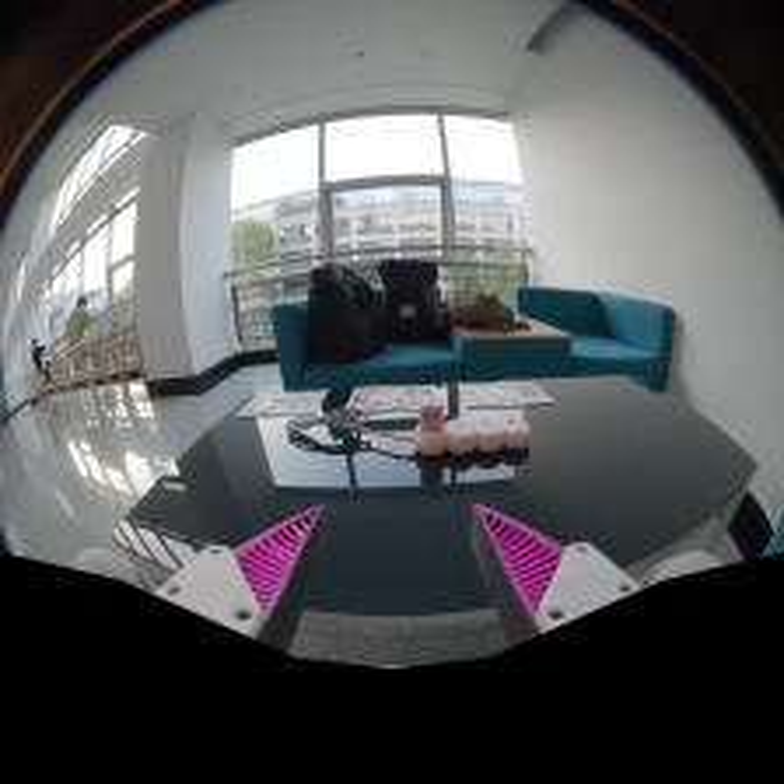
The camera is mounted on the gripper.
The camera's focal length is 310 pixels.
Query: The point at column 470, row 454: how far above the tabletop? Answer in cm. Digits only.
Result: 0.0
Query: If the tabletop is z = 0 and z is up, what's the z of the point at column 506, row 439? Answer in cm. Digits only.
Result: 2.0
